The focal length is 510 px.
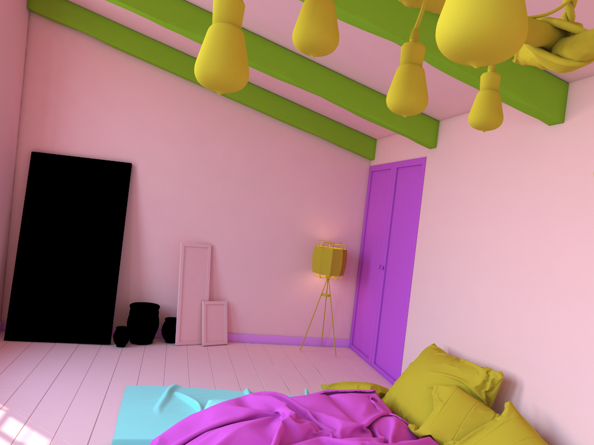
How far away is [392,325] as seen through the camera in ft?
19.7

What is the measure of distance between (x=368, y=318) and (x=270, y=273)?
1.43 m

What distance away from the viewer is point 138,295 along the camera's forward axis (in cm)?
659

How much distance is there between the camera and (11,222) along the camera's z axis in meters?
6.20

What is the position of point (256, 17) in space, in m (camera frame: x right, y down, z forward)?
(-0.36, -1.85, 4.49)

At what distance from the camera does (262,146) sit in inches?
269

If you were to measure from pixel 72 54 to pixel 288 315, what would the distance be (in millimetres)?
4292

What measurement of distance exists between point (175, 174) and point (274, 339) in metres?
2.57

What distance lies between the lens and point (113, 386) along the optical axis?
191 inches

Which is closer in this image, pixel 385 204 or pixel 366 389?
pixel 366 389

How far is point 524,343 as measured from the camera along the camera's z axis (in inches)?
148

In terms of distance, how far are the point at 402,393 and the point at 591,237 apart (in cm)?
187

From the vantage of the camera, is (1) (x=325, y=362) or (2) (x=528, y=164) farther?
(1) (x=325, y=362)

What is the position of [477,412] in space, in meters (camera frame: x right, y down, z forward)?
(1.25, 1.27, 3.56)

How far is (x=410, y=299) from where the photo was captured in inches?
221

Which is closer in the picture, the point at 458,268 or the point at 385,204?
the point at 458,268

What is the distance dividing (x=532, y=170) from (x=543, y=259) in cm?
69

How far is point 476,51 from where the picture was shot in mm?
576

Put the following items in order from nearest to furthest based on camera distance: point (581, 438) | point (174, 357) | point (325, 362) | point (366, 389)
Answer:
point (581, 438)
point (366, 389)
point (174, 357)
point (325, 362)

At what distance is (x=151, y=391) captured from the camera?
482 cm

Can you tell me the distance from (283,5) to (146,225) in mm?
3533

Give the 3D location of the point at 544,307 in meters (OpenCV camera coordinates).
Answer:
(1.74, 0.56, 3.60)

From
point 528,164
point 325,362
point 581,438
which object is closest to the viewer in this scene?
point 581,438
